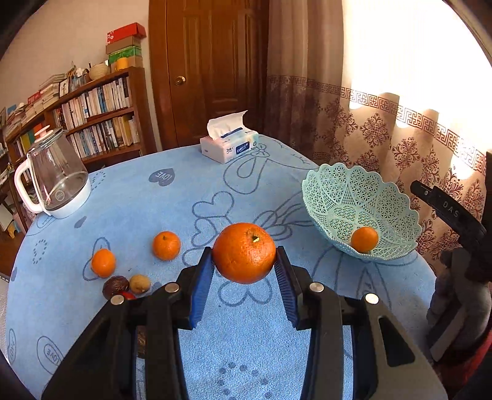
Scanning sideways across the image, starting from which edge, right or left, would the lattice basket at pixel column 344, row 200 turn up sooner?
right
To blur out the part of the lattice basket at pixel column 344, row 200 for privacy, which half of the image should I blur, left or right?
right
